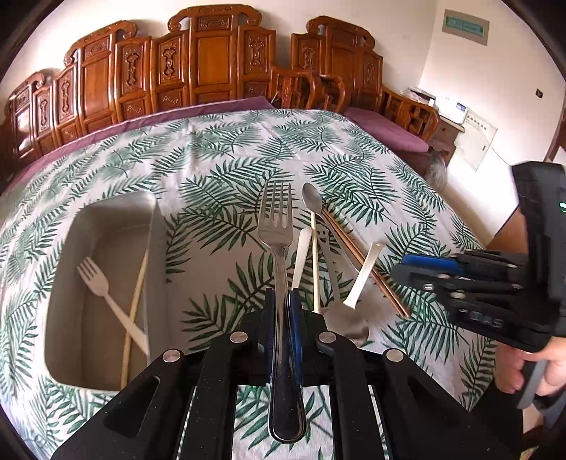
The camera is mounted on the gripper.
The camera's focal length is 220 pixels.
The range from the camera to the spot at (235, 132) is 0.446 metres.
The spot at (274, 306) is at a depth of 0.105 metres.
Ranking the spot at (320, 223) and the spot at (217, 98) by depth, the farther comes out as the spot at (217, 98).
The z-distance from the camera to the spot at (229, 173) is 0.333 metres.
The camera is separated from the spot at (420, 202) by 0.356 metres.
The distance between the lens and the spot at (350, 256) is 0.251 metres.
